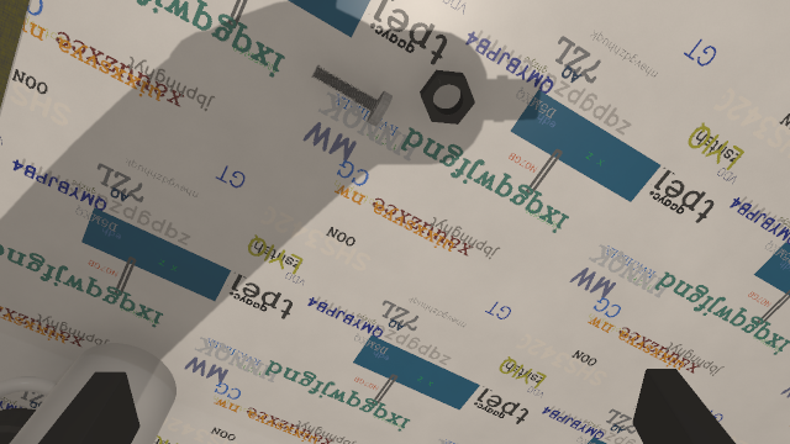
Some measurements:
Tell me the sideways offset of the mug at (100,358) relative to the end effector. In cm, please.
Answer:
left 19.2 centimeters
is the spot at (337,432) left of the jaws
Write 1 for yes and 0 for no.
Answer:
1
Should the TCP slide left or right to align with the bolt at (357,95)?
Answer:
left
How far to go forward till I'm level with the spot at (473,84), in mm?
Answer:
236 millimeters
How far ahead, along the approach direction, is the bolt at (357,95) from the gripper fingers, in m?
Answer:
0.224 meters
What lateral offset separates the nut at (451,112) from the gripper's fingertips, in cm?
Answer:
right 3.5 centimeters
